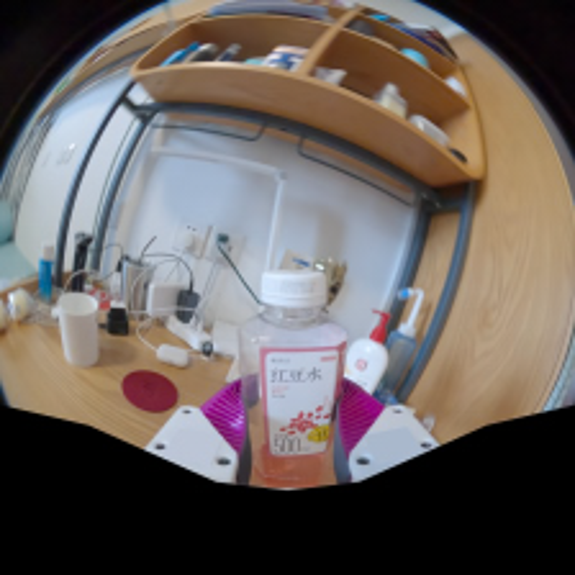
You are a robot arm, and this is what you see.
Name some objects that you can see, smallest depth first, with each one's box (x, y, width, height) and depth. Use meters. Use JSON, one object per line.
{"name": "dark red round coaster", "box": [123, 370, 54, 43], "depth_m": 0.241}
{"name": "white bottle", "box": [344, 311, 46, 82], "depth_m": 0.339}
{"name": "blue bottle", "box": [375, 288, 49, 115], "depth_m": 0.406}
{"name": "white power strip", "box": [164, 316, 46, 36], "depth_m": 0.409}
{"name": "black power adapter", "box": [175, 288, 25, 35], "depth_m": 0.429}
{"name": "white wall socket", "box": [172, 223, 41, 36], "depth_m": 0.493}
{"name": "white wall socket", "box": [203, 226, 41, 41], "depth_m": 0.517}

